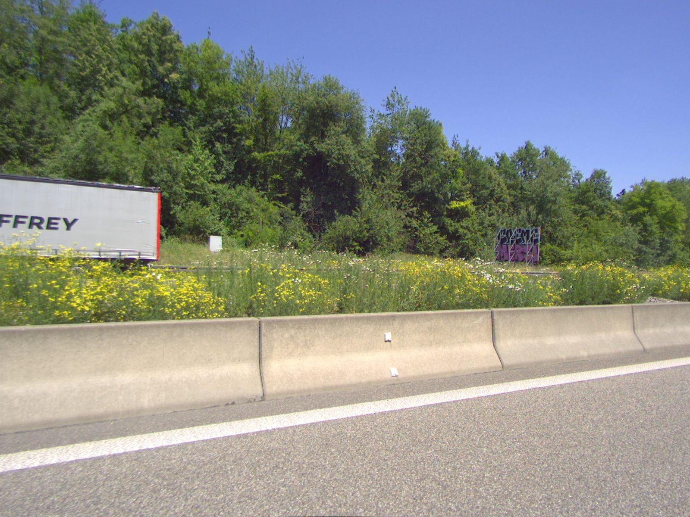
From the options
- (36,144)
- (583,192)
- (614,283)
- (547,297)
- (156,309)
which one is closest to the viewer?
(156,309)

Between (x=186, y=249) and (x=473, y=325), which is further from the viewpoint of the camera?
(x=186, y=249)

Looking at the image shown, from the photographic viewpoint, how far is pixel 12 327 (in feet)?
11.9

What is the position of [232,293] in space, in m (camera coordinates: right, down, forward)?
(-1.47, 0.44, 5.49)

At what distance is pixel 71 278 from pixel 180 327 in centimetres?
138

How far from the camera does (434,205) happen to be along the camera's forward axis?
2236 inches

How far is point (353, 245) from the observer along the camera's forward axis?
33.9m

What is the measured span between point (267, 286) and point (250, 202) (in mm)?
28828

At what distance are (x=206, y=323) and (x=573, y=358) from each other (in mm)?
5734

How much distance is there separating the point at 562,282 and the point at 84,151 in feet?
95.5

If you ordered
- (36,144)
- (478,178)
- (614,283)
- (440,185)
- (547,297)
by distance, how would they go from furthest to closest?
(478,178) → (440,185) → (36,144) → (614,283) → (547,297)

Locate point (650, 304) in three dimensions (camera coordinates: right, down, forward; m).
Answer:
(5.91, 0.86, 8.37)

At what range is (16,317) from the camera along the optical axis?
396 centimetres

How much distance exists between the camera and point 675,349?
7831 millimetres

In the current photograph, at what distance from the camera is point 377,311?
5466mm

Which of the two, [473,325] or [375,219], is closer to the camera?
[473,325]

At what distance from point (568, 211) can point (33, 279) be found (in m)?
59.5

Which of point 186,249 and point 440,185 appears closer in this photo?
point 186,249

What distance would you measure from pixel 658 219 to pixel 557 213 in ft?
78.4

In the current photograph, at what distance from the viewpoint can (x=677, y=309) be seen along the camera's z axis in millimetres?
8745

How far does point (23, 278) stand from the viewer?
432cm

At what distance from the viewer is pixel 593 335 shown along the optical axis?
7.38 meters

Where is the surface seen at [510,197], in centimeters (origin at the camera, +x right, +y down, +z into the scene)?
(2350, -830, 6111)
